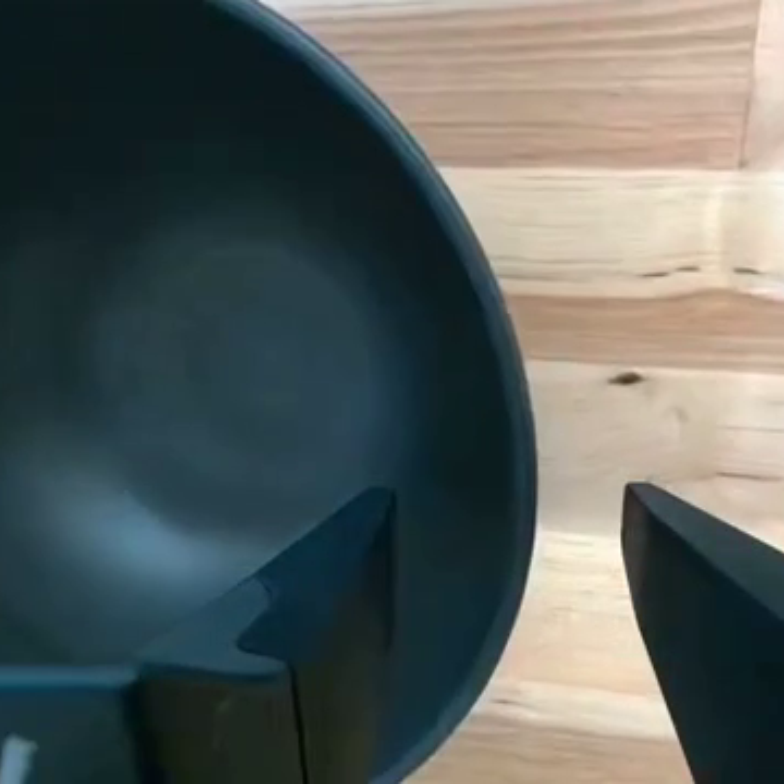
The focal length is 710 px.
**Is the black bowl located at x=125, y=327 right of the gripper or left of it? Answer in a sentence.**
The black bowl located at x=125, y=327 is positioned to the gripper's left.

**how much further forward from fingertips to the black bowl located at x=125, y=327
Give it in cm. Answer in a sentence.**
Along the gripper's pointing direction, the black bowl located at x=125, y=327 lies ahead of the fingertips by 7.1 centimeters.

